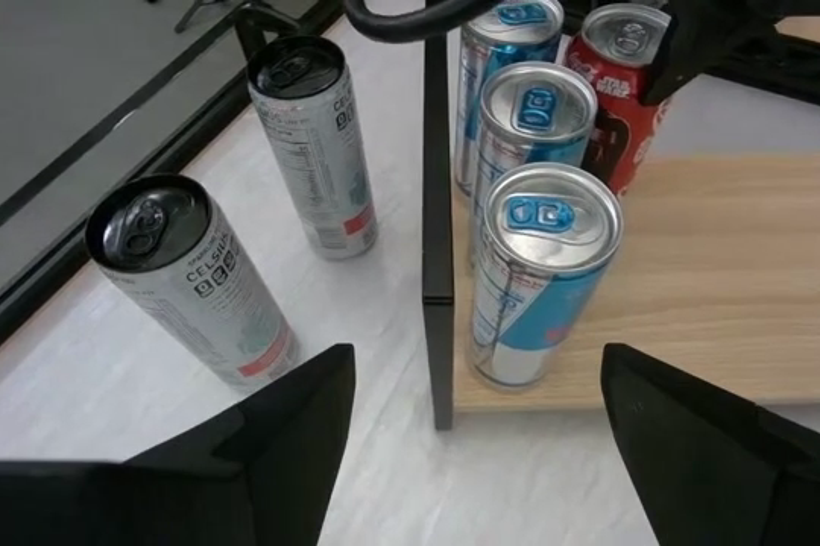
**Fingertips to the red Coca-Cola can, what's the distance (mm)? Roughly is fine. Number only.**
213

